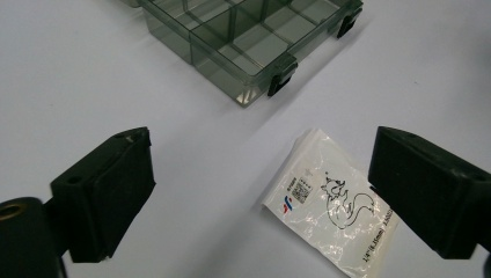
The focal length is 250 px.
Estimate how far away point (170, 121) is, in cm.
19.5
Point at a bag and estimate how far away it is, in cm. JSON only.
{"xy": [330, 205], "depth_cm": 17.9}
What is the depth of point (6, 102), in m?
0.18
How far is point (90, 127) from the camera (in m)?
0.18
